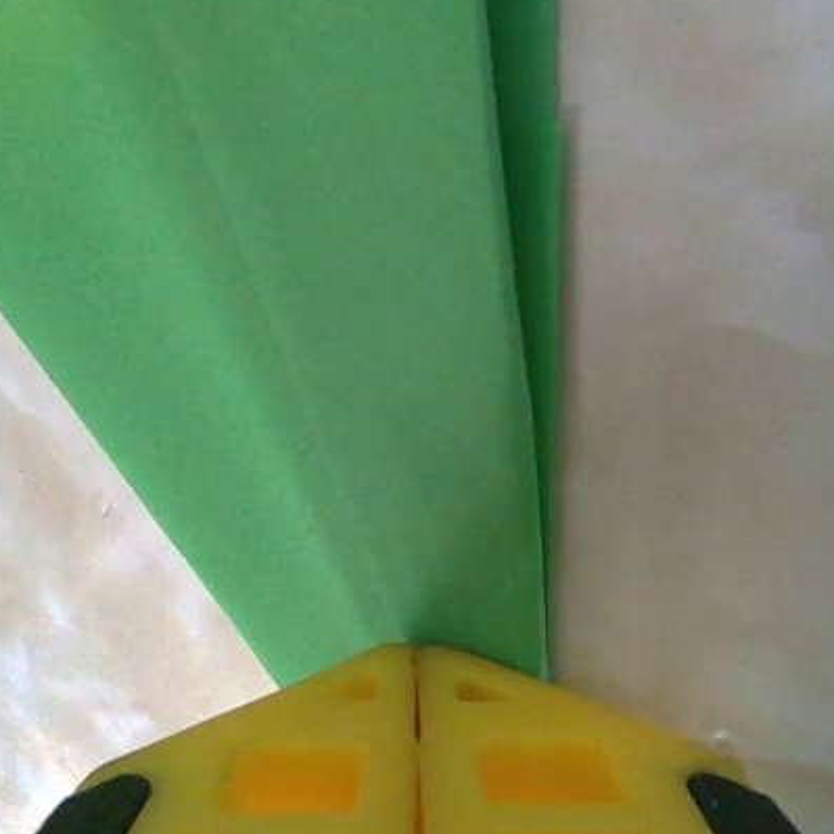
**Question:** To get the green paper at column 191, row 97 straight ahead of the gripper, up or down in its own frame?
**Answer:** up

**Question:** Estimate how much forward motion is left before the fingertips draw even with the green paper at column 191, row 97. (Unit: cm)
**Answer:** 2.4 cm

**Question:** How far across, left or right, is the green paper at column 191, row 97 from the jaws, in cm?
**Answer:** 2.5 cm to the left

